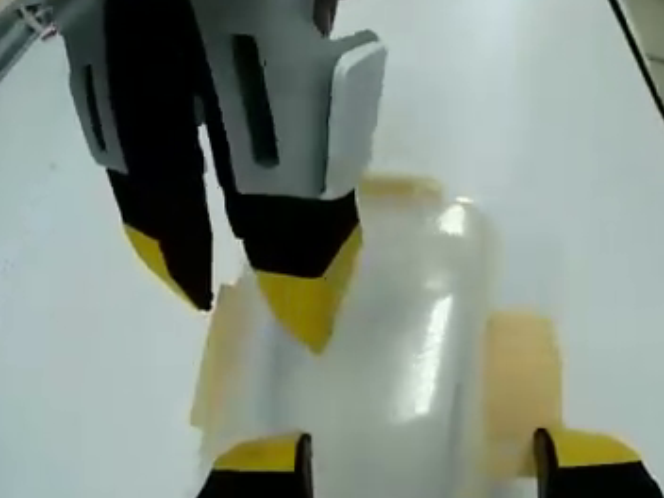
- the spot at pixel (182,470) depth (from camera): 21 cm
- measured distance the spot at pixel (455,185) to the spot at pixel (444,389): 13 cm
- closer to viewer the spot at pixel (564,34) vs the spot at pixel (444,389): the spot at pixel (444,389)
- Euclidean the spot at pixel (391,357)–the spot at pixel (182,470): 15 cm
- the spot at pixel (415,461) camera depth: 18 cm
